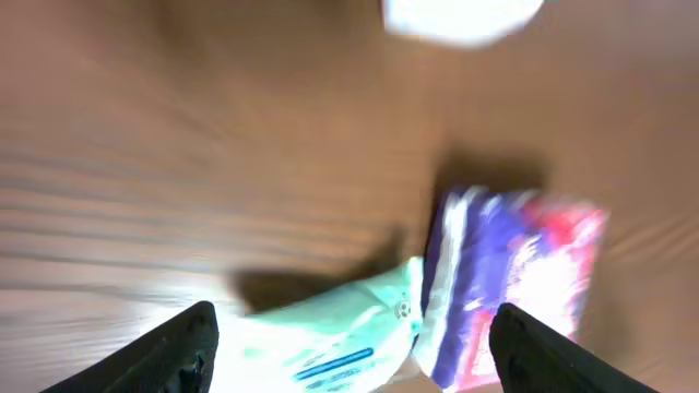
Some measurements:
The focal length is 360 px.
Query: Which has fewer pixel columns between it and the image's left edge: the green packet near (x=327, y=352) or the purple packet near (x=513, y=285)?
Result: the green packet
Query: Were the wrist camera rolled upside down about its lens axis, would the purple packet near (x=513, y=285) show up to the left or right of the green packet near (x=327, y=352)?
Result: left
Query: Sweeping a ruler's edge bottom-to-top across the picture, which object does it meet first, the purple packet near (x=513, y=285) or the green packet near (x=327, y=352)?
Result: the green packet
